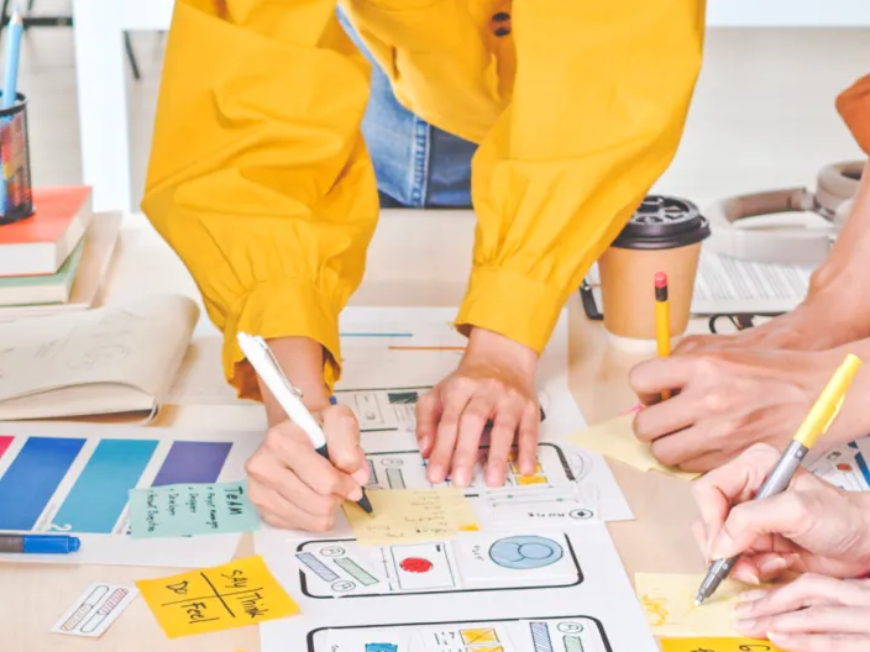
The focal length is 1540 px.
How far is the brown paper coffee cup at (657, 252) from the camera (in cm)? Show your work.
Opposite edges: (666, 195), (629, 350)
True size ≈ 14.8 cm
Size in the image = √((666 − 629)² + (350 − 195)²) = 159 px
Distance = focal length × true size ÷ size in the image = 1540 × 14.8 ÷ 159 = 143.3 cm
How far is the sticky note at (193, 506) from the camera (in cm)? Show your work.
Opposite edges: (129, 512), (255, 507)
True size ≈ 9.1 cm
Size in the image = √((255 − 129)² + (512 − 507)²) = 126 px
Distance = focal length × true size ÷ size in the image = 1540 × 9.1 ÷ 126 = 111.2 cm
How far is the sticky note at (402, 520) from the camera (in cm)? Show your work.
Opposite edges: (347, 519), (473, 510)
True size ≈ 9.1 cm
Size in the image = √((473 − 347)² + (519 − 510)²) = 126 px
Distance = focal length × true size ÷ size in the image = 1540 × 9.1 ÷ 126 = 111.2 cm
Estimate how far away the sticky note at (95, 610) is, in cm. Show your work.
Opposite edges: (53, 631), (137, 590)
True size ≈ 5.9 cm
Size in the image = √((137 − 53)² + (631 − 590)²) = 93 px
Distance = focal length × true size ÷ size in the image = 1540 × 5.9 ÷ 93 = 97.7 cm
